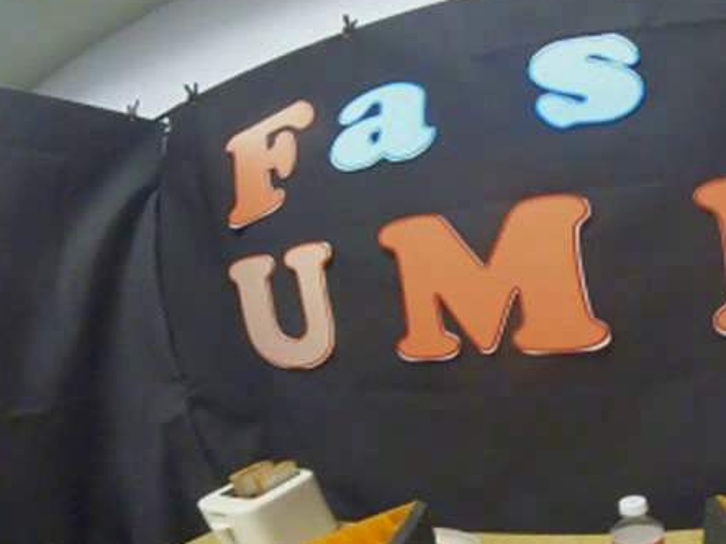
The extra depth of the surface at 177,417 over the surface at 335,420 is 271 millimetres.
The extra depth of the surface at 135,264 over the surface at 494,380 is 506 millimetres.
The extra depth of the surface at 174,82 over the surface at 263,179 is 349 millimetres.
